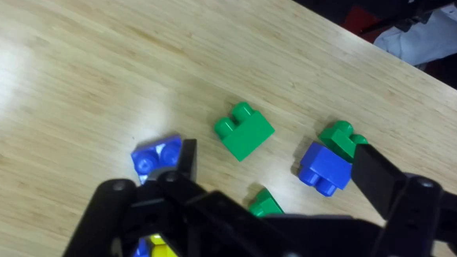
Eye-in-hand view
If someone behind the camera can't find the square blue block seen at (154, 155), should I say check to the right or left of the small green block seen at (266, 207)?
left
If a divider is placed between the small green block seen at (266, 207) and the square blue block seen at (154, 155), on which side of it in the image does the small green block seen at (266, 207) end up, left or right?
right
